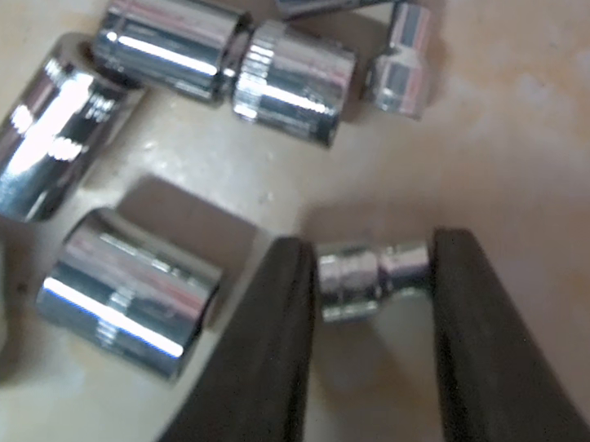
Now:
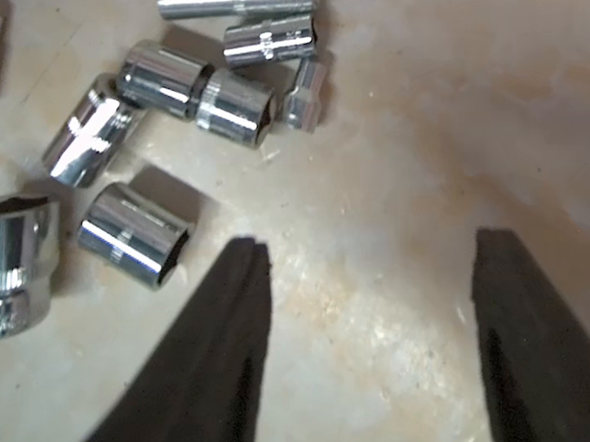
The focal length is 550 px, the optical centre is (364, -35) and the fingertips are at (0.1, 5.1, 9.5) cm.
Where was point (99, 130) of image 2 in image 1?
[65, 125]
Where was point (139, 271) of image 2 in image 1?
[144, 356]
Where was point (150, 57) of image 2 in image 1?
[149, 5]
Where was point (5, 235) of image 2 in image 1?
out of view
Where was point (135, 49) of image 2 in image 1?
out of view
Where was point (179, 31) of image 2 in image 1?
out of view
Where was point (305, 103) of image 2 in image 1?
[409, 73]
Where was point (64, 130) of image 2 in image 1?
[5, 128]
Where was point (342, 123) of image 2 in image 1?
[458, 100]
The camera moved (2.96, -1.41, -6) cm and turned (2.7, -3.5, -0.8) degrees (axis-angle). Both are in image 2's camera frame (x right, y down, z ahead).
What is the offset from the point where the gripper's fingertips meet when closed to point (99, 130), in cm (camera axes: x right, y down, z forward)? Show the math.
Same point in image 1: (65, 125)
Lens distortion: small, but non-square pixels can throw off triangulation
Depth ≈ 15.3 cm
Right of the camera ≈ -7.4 cm
Down from the camera ≈ 4.3 cm
Offset = (right, down, depth) − fingertips = (-7.4, 4.3, 15.3) − (0.1, 5.1, 9.5) = (-7.5, -0.8, 5.8) cm
If I closed now, would that point be between the fingertips? no
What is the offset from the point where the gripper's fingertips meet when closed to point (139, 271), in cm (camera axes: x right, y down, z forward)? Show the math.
Same point in image 1: (144, 356)
Lens distortion: small
Corrected for the turn = (144, 356) rotated by (-2.7, 3.5, 0.8) degrees = (170, 384)
Disparity in y = 384 − 271 = 113 px
Pixels from centre = 384 − (-35) = 419 px
Depth = (focal length × move down − pixels from centre × move ahead) / disparity = (550 × (-1.41) − 419 × (-6)) / 113 = (-775.5 − (-2514)) / 113 = 1738.5 / 113 = 15.4 cm
Right of the camera ≈ -6.3 cm
Down from the camera ≈ 8.1 cm
Offset = (right, down, depth) − fingertips = (-6.3, 8.1, 15.4) − (0.1, 5.1, 9.5) = (-6.4, 3.0, 5.9) cm
If I closed now, would that point be between the fingertips? no
